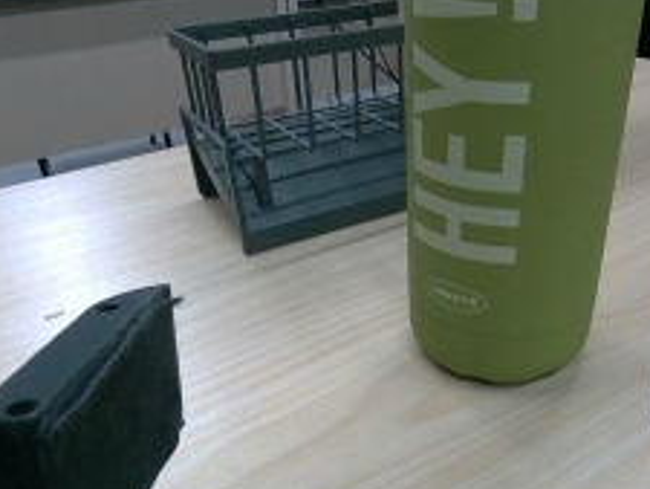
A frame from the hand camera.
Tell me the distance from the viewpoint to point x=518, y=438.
8.0 in
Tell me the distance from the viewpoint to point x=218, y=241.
14.1 in
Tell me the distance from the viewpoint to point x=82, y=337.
3.3 in
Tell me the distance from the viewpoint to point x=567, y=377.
9.0 in
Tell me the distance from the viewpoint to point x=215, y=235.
14.3 in
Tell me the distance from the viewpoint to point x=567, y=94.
6.7 in
